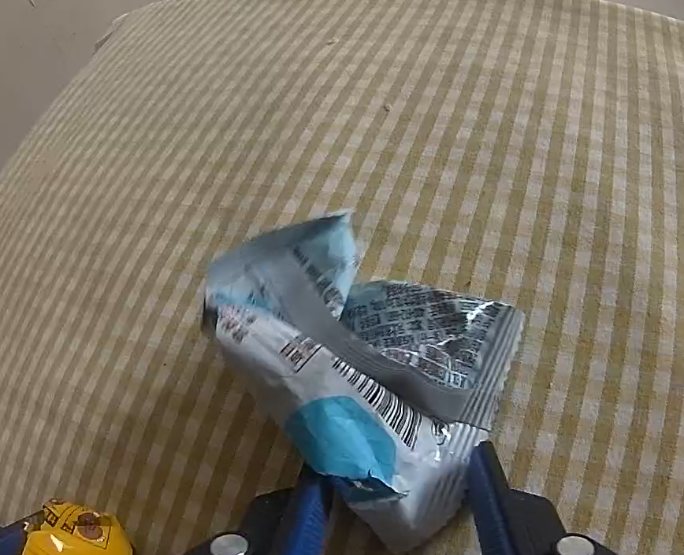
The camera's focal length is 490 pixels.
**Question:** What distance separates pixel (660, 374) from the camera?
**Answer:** 11.7 cm

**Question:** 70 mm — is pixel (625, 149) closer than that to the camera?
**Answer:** nope

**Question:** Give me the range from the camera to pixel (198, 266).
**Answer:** 17.6 cm

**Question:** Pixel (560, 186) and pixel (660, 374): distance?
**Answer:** 7.4 cm

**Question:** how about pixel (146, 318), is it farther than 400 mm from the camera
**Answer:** nope

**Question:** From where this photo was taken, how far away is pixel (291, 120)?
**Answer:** 20.5 cm

